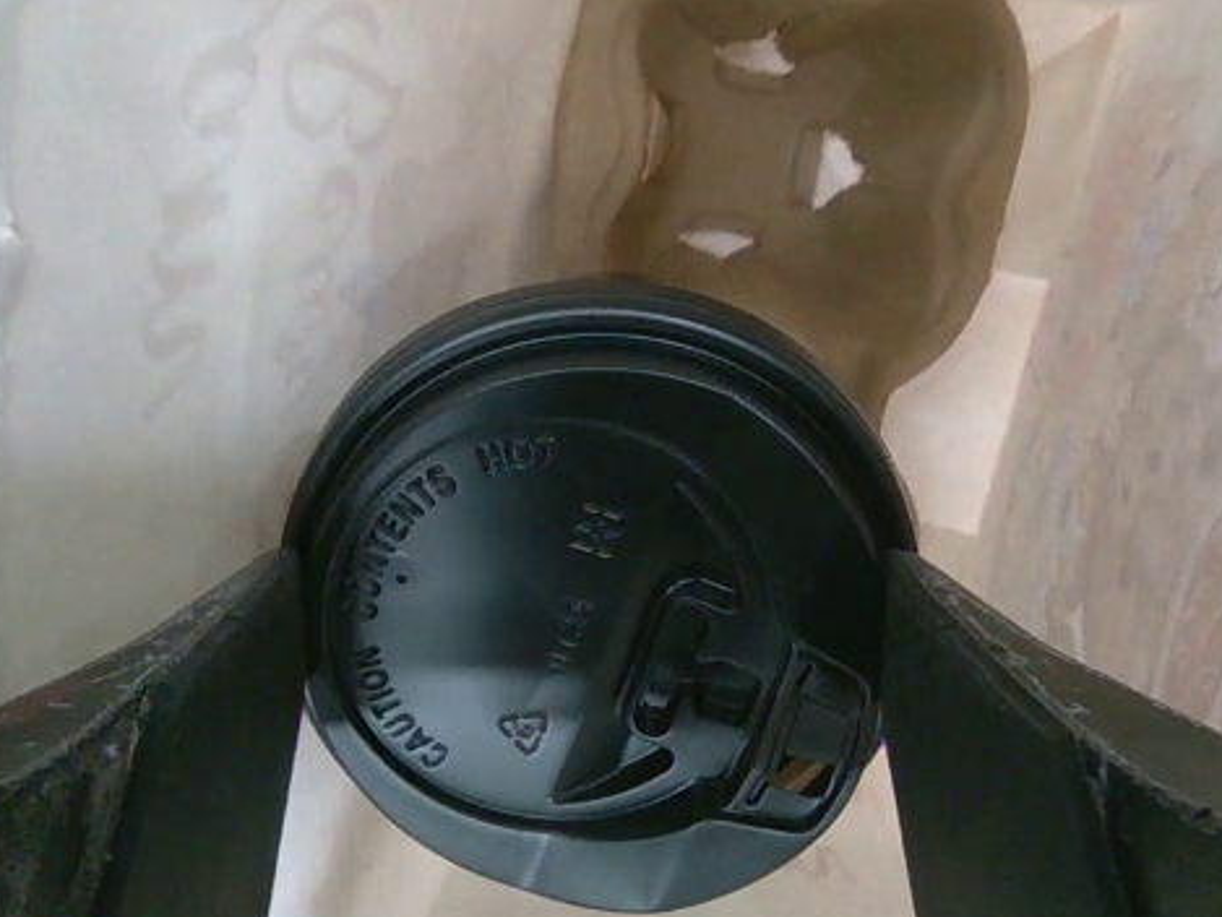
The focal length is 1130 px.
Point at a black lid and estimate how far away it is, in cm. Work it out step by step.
Pixel: (600, 517)
Edge pixels: (542, 893), (640, 286)
Size in pixels = √((640 − 542)² + (893 − 286)²) = 615 px
True size ≈ 8.2 cm
Distance from the camera = focal length × true size ÷ size in pixels = 1130 × 8.2 ÷ 615 = 15.1 cm
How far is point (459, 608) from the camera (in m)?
0.144
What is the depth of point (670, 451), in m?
0.142
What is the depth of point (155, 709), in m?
0.093
